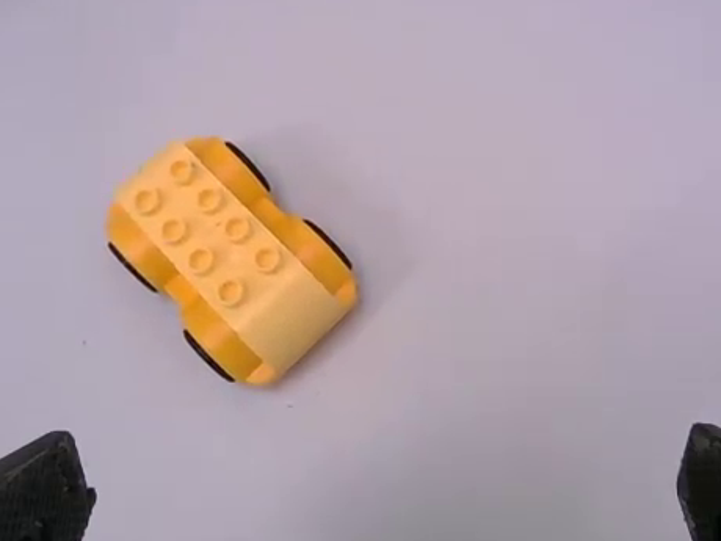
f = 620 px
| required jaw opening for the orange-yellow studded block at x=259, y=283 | 4.9 cm |
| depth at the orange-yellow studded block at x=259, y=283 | 20.3 cm |
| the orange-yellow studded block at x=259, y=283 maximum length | 8.8 cm |
